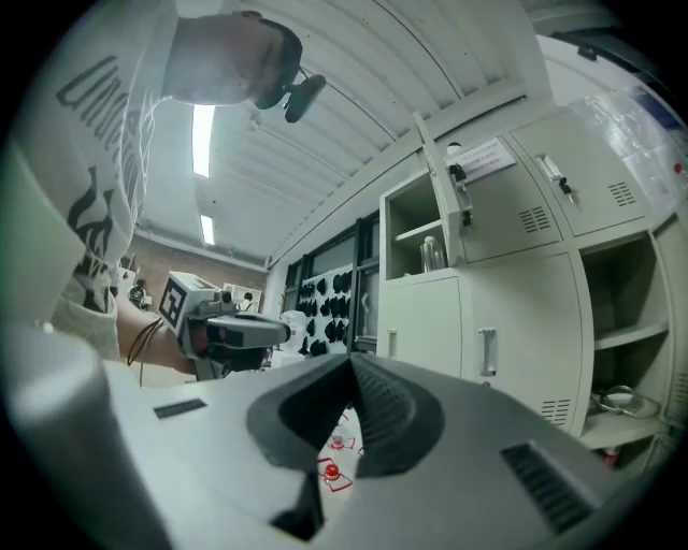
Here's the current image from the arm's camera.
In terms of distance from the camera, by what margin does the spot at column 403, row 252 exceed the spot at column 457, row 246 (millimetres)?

385

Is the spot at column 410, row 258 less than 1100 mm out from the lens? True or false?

True.

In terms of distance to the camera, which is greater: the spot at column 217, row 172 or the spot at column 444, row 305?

spot at column 217, row 172

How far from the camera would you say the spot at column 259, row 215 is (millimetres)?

2553

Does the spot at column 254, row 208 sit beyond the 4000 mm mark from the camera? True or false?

False.

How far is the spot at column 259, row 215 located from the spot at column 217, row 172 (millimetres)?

1020

